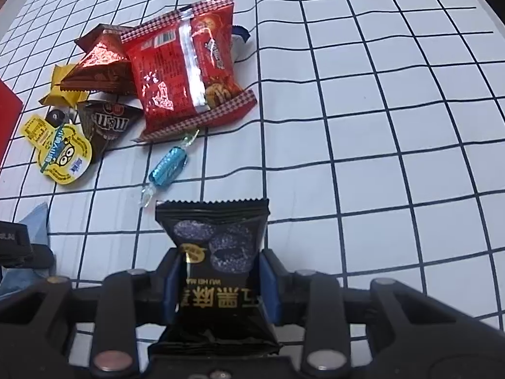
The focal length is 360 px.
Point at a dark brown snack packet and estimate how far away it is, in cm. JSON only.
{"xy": [103, 120], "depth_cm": 28.2}
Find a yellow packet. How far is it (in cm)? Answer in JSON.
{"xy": [63, 149], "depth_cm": 30.4}
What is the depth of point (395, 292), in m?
0.081
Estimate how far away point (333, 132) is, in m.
0.245
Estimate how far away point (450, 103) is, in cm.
22.7
